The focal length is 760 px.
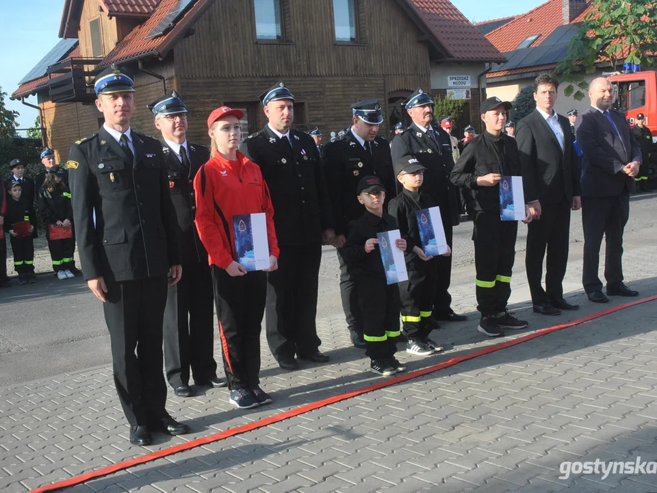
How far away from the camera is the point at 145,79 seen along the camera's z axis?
912 inches

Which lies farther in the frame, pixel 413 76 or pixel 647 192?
pixel 413 76

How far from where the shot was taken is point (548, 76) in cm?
744

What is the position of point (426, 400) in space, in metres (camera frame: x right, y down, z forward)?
(0.68, 1.07, 5.34)

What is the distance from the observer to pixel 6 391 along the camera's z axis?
20.9ft

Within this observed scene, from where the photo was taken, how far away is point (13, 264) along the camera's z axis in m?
14.1

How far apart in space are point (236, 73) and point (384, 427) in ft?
62.2

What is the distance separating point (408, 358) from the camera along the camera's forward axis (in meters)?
6.45

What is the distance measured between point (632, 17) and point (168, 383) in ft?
65.8

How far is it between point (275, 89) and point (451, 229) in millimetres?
2328

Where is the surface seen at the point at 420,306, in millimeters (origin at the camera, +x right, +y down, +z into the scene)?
(795, 517, 6594)

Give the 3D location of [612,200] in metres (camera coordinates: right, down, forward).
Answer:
(3.02, -0.49, 8.13)

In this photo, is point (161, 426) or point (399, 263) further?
point (399, 263)

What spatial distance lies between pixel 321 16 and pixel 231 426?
2058cm

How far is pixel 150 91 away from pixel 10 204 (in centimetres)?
1114

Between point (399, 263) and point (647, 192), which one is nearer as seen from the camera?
point (399, 263)

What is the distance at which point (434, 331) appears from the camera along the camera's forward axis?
7.32 m

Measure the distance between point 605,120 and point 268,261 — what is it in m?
4.45

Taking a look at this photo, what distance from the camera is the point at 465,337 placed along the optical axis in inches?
277

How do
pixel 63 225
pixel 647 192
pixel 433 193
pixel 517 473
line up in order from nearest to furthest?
pixel 517 473
pixel 433 193
pixel 63 225
pixel 647 192

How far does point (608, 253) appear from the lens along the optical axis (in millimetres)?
8203

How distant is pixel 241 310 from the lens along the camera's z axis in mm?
5488

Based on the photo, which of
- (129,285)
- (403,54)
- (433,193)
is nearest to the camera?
(129,285)
